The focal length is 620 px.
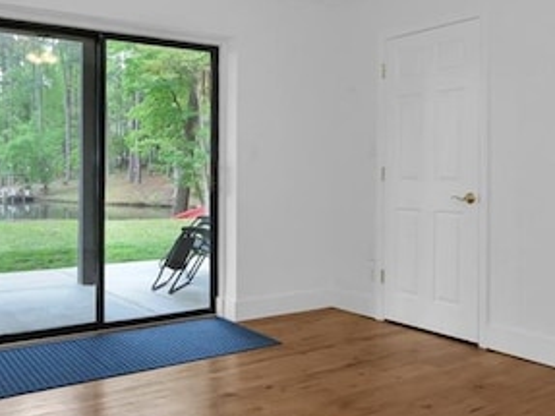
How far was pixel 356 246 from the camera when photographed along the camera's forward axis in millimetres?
4961

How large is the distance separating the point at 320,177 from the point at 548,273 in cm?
187

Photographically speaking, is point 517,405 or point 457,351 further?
point 457,351

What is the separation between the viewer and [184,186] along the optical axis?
4583mm

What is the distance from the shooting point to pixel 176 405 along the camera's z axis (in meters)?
2.98

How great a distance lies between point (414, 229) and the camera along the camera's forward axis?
4537 millimetres

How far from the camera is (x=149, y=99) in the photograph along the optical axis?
4350 millimetres

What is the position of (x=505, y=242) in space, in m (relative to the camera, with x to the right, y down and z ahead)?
(1.38, 0.21, 3.97)

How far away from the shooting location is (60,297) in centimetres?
408

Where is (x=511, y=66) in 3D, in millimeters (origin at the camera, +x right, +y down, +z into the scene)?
(1406, -865, 3876)

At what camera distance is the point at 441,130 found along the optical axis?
14.2 feet

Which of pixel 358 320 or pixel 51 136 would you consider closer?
pixel 51 136

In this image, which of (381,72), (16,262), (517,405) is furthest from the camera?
(381,72)

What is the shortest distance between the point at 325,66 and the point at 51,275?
2683 mm

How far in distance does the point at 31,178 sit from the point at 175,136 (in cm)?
110

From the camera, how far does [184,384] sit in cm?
327

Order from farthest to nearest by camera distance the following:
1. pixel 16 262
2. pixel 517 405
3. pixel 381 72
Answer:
pixel 381 72
pixel 16 262
pixel 517 405

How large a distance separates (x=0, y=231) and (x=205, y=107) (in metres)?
1.73

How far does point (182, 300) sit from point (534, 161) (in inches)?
101

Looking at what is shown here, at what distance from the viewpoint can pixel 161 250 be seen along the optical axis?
4548 millimetres

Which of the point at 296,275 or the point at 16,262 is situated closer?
the point at 16,262

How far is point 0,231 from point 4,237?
45mm

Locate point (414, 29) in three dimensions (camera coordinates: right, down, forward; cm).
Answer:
(95, -126, 442)
